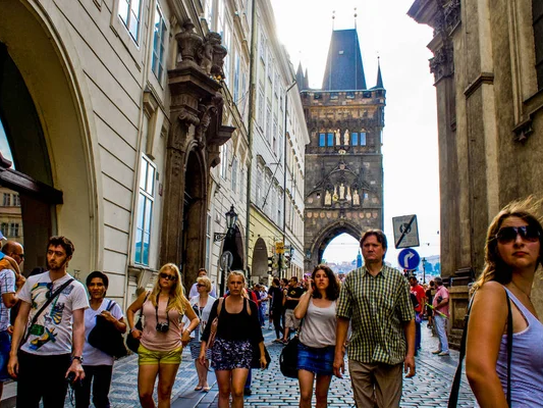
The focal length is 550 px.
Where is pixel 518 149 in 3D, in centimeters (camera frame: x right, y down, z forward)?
(458, -101, 1035)

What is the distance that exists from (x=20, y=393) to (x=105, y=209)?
5620 mm

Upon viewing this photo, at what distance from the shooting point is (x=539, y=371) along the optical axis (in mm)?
1981

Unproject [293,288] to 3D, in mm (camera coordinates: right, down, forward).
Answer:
(571, 2144, 14078)

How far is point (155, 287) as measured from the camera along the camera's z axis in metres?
5.40

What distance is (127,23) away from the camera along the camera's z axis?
34.7ft

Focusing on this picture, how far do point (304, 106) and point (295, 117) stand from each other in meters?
20.4

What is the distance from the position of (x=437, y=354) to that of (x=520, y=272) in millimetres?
11235

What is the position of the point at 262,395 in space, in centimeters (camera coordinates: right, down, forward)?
(-12, 258, 743)

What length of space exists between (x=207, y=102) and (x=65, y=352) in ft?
35.7

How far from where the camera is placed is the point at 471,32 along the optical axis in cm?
1280

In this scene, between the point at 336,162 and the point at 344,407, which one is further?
the point at 336,162

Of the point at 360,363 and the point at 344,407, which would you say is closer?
the point at 360,363

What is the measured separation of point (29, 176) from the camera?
772 cm

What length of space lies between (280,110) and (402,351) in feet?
115

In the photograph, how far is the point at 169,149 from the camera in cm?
1347

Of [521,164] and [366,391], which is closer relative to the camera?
[366,391]

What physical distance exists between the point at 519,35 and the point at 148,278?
901 cm

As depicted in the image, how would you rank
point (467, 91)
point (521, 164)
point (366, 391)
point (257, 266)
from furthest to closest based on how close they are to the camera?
point (257, 266) > point (467, 91) > point (521, 164) > point (366, 391)

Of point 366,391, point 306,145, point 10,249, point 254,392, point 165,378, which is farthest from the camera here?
point 306,145

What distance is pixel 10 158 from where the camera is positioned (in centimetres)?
801

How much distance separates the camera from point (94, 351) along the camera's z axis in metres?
5.07

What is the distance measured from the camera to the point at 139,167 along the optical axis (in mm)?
11187
